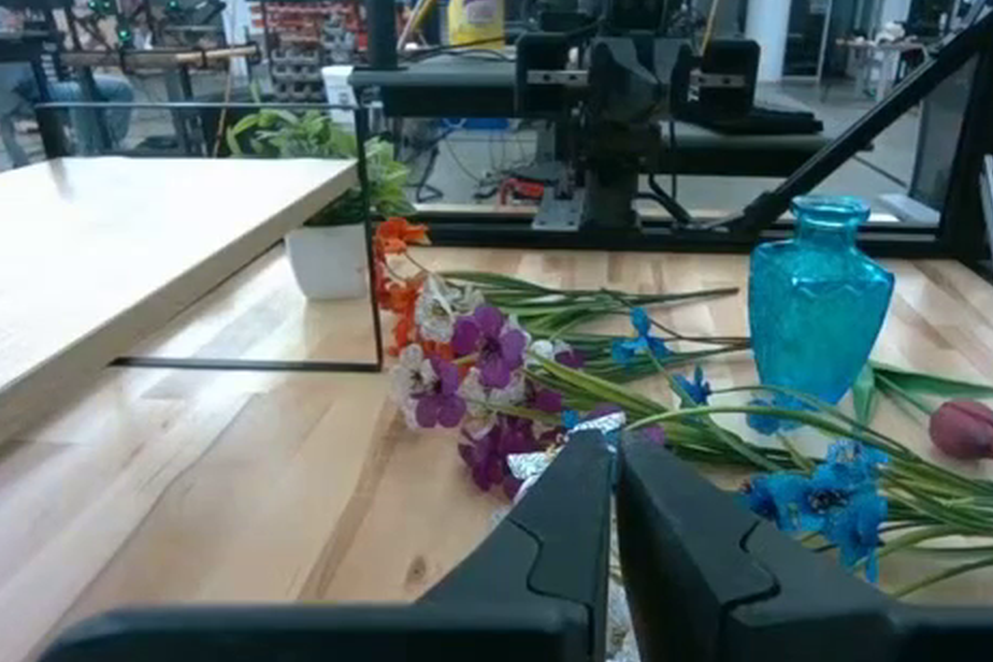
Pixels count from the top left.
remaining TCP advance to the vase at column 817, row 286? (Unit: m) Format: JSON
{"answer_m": 0.30}
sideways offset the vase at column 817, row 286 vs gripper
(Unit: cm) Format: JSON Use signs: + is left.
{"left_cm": -15}
